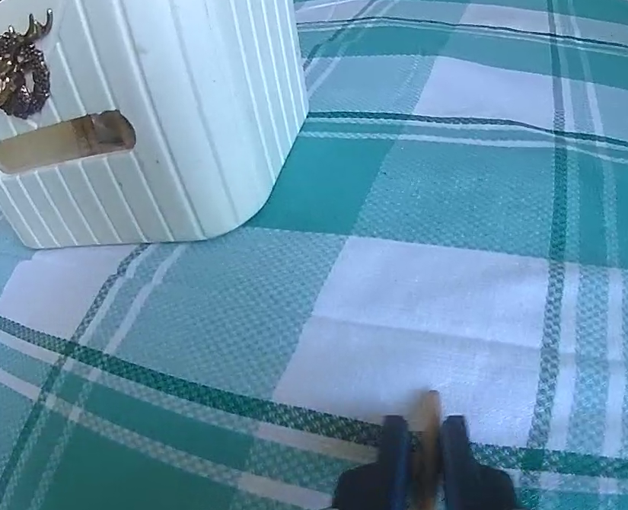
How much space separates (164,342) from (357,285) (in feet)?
0.240

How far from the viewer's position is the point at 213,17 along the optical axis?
0.144 meters

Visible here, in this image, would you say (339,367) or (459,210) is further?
(459,210)

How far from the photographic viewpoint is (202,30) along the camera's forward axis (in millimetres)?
143

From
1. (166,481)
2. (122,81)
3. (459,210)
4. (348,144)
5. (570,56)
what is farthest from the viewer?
(570,56)

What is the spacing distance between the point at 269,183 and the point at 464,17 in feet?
0.903

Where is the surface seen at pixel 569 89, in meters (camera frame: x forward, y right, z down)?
(0.246, 0.151, -0.108)

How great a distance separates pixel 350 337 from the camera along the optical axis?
0.485 ft

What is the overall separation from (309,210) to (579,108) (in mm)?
167

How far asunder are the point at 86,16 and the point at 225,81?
0.058 metres

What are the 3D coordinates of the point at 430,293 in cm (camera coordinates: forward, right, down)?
(15.4, 3.9, 1.3)

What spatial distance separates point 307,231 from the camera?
189 mm

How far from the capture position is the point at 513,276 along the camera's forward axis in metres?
0.152

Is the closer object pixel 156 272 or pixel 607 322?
pixel 607 322

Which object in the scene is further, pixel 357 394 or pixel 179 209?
pixel 179 209

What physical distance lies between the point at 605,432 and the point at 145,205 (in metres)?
0.185

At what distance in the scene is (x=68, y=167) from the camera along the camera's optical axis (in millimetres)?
178

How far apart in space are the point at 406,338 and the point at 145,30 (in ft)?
0.430

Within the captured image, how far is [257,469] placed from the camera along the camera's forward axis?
12.2 centimetres

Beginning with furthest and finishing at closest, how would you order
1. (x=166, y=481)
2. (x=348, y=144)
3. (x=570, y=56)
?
1. (x=570, y=56)
2. (x=348, y=144)
3. (x=166, y=481)

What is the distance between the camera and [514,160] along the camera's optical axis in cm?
19.9

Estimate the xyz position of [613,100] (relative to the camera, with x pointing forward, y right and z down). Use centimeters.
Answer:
(23.2, 17.5, -10.1)

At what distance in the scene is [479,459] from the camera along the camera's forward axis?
11.1 centimetres
